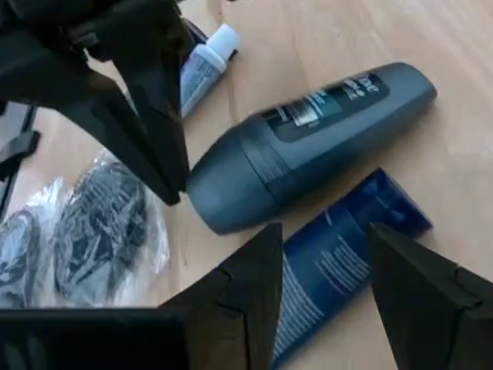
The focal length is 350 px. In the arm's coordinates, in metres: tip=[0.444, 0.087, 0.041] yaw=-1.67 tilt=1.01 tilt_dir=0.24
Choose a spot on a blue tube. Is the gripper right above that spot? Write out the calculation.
Blue tube: at (336, 251)
Spot straight below the gripper: (344, 253)
Gap right in the image ≈ -0.003 m
Gap up in the image ≈ 0.002 m
Image right, in the arm's axes = (cos(yaw), sin(yaw)) = (cos(-1.67), sin(-1.67)) = (-0.099, -0.995)
Image up, in the arm's axes = (-sin(yaw), cos(yaw)) = (0.995, -0.099)
Move = gap right × image right + gap up × image up = -0.003 × (-0.099, -0.995) + 0.002 × (0.995, -0.099) = (0.002, 0.003) m
Goal = tip + move = (0.444, 0.087) + (0.002, 0.003) = (0.446, 0.090) m
Length of the move = √(0.002² + 0.003²) = 0.004 m
Lined up (within 0.02 m)? 0.004 < 0.02, so yes
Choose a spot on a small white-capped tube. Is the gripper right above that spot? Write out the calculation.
Small white-capped tube: at (206, 65)
Spot straight below the gripper: (344, 253)
Gap right in the image ≈ -0.082 m
Gap up in the image ≈ 0.139 m
Image right, in the arm's axes = (cos(yaw), sin(yaw)) = (cos(-1.67), sin(-1.67)) = (-0.099, -0.995)
Image up, in the arm's axes = (-sin(yaw), cos(yaw)) = (0.995, -0.099)
Move = gap right × image right + gap up × image up = -0.082 × (-0.099, -0.995) + 0.139 × (0.995, -0.099) = (0.146, 0.068) m
Goal = tip + move = (0.444, 0.087) + (0.146, 0.068) = (0.590, 0.155) m
Length of the move = √(0.146² + 0.068²) = 0.161 m
Lined up (within 0.02 m)? 0.161 ≥ 0.02, so no
